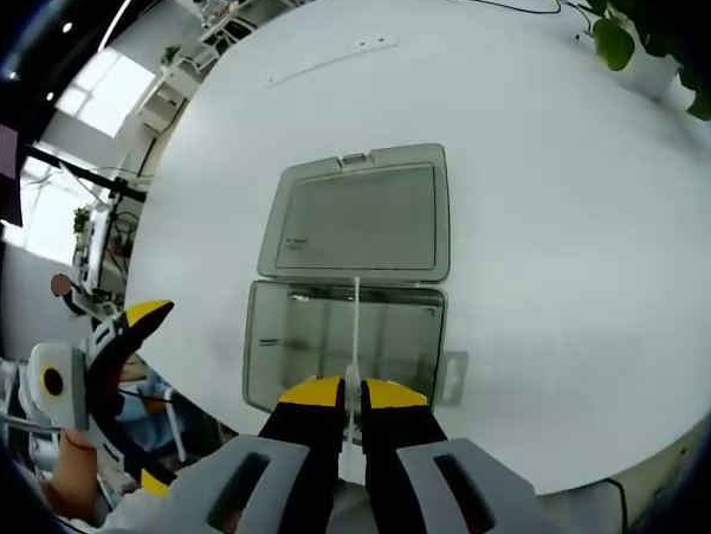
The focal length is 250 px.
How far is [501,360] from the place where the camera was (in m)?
0.16

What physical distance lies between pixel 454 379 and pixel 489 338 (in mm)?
41

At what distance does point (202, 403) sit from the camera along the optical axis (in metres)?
0.27

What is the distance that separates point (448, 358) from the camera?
6.87 inches

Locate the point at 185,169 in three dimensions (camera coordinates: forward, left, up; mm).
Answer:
(431, 378, 216)

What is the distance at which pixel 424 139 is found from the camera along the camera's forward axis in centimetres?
21.9

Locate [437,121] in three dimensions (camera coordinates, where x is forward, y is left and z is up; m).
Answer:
(0.218, -0.085, 0.150)

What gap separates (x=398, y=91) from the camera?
0.805 feet

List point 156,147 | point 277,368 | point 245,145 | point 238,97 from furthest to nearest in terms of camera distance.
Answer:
point 156,147
point 238,97
point 245,145
point 277,368

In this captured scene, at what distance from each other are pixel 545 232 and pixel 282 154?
0.31 m

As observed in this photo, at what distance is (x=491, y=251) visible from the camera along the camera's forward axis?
0.18 m

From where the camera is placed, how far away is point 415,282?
0.16 m

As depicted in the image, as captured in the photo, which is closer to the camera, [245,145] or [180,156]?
[245,145]

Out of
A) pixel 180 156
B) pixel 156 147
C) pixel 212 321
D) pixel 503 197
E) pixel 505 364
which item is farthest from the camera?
pixel 156 147

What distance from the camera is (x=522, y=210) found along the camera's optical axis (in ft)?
0.56

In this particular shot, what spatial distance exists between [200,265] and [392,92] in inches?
13.88

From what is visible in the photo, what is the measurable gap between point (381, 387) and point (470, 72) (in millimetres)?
336

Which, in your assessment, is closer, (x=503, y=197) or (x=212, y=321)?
(x=503, y=197)

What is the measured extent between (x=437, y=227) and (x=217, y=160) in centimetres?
40.0

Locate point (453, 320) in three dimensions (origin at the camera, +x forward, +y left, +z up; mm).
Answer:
(179, -76, -41)

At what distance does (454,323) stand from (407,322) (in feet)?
0.12

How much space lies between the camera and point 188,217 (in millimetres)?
369

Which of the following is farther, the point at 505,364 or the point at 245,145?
the point at 245,145
